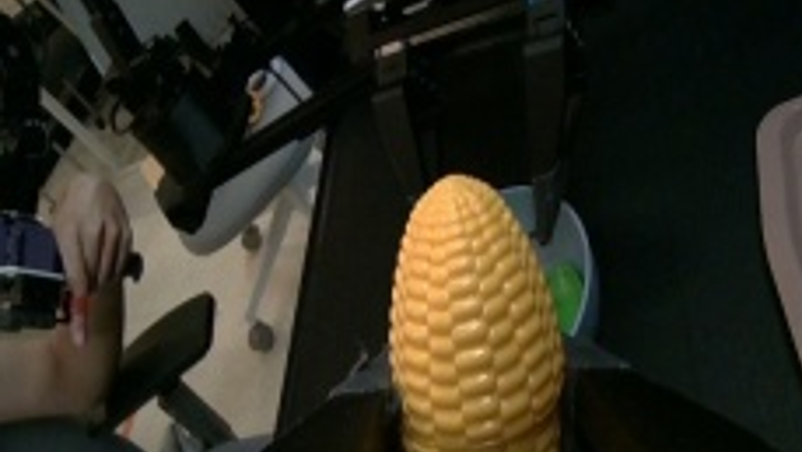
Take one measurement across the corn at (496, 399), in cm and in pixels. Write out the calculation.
Physical span ≈ 3.3 cm
Endpoints: (404, 399), (562, 399)
Span in pixels = 562 - 404 = 158 px
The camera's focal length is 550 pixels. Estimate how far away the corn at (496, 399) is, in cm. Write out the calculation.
Depth = focal length * physical span / span in pixels = 550 * 3.3 / 158 = 11.5 cm
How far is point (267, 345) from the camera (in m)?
1.763
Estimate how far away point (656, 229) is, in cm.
37.0
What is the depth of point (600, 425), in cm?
10.3
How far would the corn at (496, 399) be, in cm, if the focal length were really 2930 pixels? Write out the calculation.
Depth = focal length * physical span / span in pixels = 2930 * 3.3 / 158 = 61.2 cm
